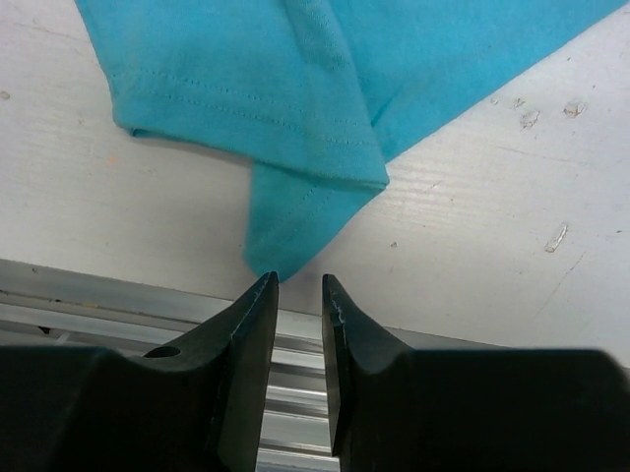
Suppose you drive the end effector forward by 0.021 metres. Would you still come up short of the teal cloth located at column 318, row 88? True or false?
true
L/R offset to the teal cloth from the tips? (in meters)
0.007 metres to the right
